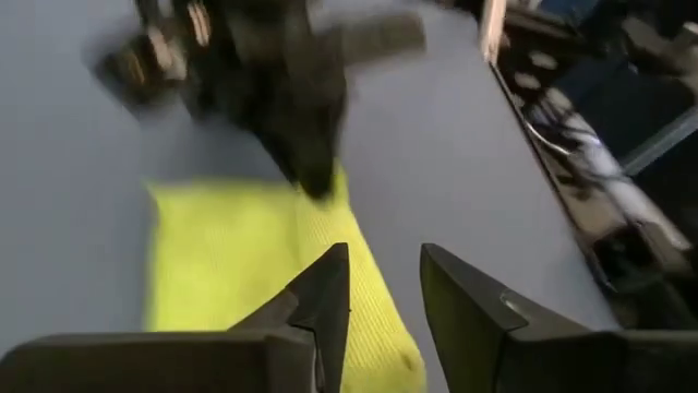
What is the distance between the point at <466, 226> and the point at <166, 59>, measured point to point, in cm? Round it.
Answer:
Close to 23 centimeters.
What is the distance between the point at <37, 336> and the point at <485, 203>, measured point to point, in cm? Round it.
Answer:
Close to 30 centimeters.
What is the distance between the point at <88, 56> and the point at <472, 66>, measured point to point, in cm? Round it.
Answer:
Close to 42 centimeters.
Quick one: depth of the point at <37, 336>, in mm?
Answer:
It's roughly 152 millimeters from the lens.
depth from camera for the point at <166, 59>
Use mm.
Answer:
Approximately 162 millimeters.
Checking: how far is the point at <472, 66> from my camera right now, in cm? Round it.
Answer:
Looks like 47 centimeters.
